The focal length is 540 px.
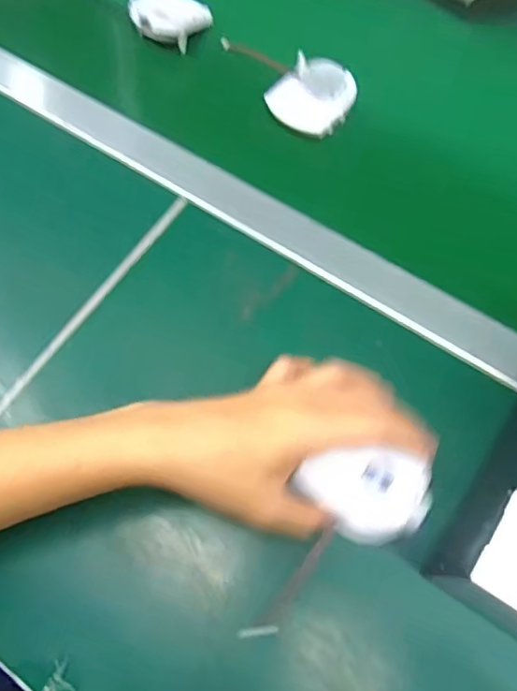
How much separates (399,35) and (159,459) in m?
0.600

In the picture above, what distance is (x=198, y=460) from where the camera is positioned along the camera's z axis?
0.955 ft

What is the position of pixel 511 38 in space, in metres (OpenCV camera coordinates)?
(0.280, -0.339, 0.646)

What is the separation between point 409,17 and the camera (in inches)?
25.44

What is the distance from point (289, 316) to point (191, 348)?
0.270 feet

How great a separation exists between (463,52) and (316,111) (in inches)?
10.85

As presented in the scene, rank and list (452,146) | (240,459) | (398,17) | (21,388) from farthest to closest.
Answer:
(452,146) → (398,17) → (21,388) → (240,459)

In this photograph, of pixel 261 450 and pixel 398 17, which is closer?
pixel 261 450

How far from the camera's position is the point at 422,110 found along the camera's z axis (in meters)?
0.705

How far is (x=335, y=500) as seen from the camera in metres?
0.343

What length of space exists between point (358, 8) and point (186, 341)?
1.636 feet

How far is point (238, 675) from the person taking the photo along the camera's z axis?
33.0 cm

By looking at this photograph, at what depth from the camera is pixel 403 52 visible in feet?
2.202

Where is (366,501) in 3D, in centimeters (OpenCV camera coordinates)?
(6.8, 10.0, 34.3)

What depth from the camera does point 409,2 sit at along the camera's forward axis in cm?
63.7

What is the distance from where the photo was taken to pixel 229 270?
0.426 m

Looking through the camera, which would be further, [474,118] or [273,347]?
[474,118]

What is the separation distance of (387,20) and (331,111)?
0.239 metres

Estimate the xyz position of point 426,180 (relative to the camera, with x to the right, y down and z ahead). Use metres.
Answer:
(0.220, -0.215, 0.746)

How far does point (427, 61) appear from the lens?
26.45 inches

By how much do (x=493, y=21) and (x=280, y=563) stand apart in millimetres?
622

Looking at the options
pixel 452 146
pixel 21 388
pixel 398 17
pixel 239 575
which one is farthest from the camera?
pixel 452 146
